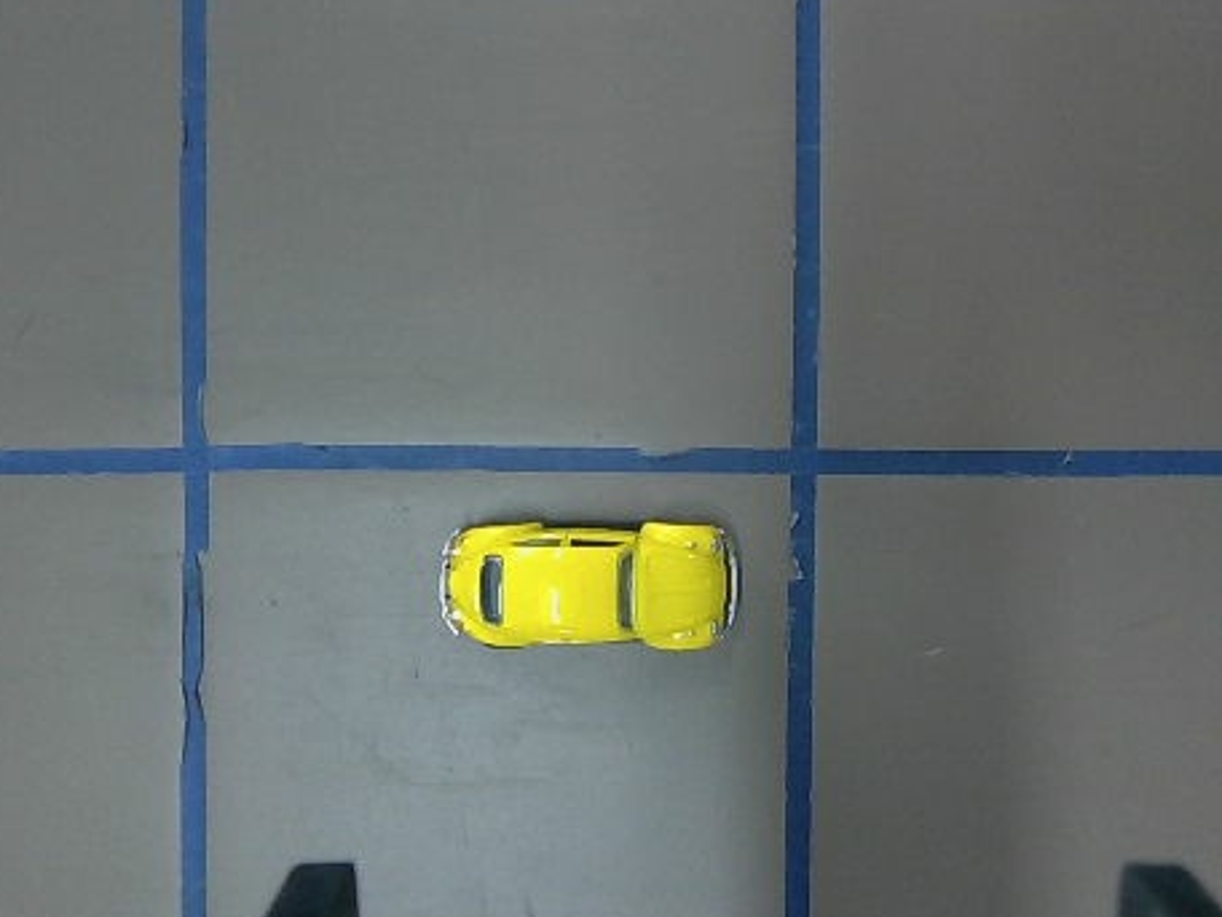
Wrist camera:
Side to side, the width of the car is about 45 mm.
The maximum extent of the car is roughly 115 mm.
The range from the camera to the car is 456 mm.
